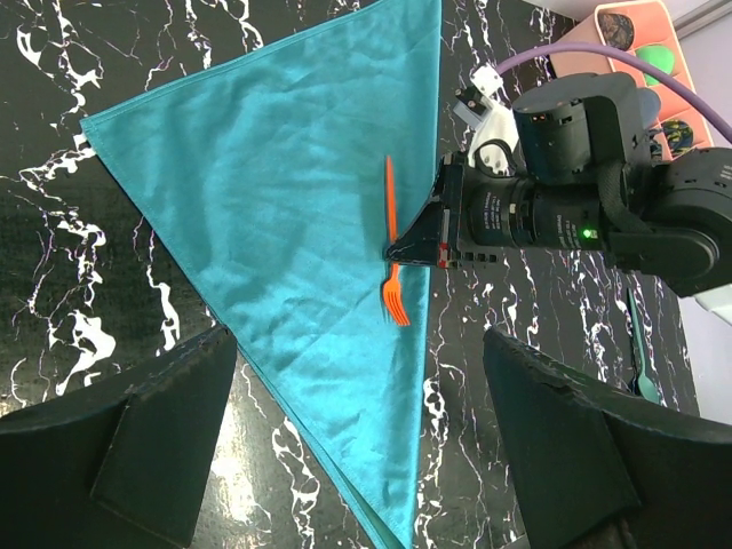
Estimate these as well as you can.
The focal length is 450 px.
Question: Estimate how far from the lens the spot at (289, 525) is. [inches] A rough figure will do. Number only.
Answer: 15

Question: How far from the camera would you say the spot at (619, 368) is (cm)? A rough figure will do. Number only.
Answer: 65

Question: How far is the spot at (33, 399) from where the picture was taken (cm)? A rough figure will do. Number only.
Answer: 30

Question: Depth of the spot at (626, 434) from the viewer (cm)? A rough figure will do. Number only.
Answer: 7

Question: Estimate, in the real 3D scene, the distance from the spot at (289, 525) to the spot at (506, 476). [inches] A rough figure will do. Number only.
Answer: 10

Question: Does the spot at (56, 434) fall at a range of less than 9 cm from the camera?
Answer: yes

